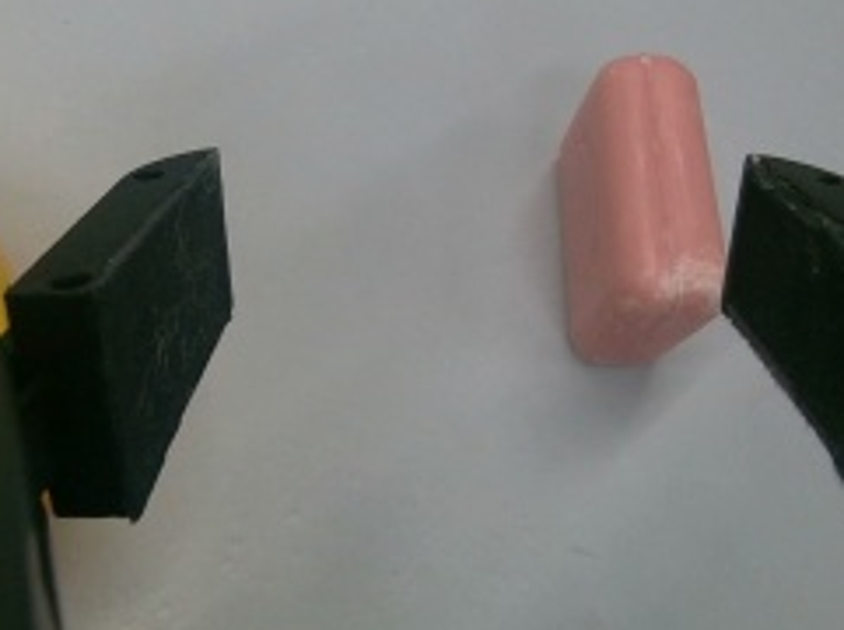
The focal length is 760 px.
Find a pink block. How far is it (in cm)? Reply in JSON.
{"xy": [635, 208], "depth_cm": 19.0}
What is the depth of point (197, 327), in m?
0.096
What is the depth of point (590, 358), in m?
0.219
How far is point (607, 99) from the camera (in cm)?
21.0
